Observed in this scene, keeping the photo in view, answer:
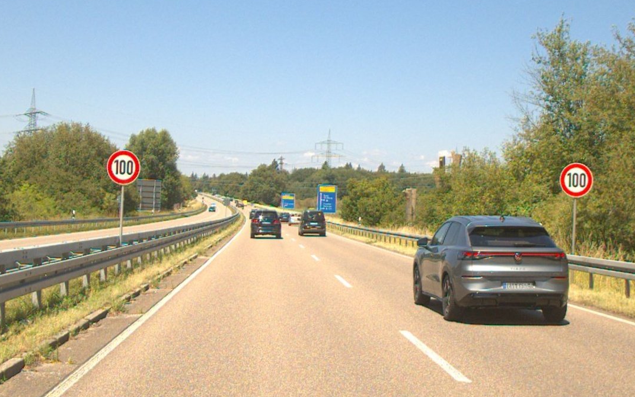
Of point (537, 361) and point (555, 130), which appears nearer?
point (537, 361)

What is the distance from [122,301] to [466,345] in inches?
230

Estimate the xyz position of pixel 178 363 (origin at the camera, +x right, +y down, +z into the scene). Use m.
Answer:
(-1.41, 1.60, 9.66)

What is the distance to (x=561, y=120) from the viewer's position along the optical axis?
128ft

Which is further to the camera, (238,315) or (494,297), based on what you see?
(238,315)

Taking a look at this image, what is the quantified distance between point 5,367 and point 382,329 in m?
5.61

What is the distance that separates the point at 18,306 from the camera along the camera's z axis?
44.1 feet

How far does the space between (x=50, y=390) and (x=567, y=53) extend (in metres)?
35.3

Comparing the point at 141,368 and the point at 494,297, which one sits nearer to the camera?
the point at 141,368

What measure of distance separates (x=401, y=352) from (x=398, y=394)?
2442 millimetres

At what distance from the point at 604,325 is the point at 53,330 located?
7681 millimetres

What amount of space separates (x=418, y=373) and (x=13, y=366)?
3.84 meters

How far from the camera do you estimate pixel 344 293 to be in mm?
18611

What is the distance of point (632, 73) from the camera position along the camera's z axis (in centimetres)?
2938

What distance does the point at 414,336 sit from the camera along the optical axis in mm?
12057

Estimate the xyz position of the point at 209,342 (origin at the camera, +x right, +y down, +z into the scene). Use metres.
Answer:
(-1.29, 1.64, 11.40)

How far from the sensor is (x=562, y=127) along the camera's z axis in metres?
40.4

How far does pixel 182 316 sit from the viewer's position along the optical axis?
1422 cm

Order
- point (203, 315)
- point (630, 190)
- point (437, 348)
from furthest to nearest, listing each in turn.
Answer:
point (630, 190) → point (203, 315) → point (437, 348)

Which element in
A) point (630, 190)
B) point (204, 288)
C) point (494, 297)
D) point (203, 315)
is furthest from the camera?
point (630, 190)

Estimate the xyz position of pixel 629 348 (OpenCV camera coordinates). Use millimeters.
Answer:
(3649, 1675, 11300)

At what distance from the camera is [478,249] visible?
13.0 meters

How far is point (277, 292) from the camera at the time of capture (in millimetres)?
18969
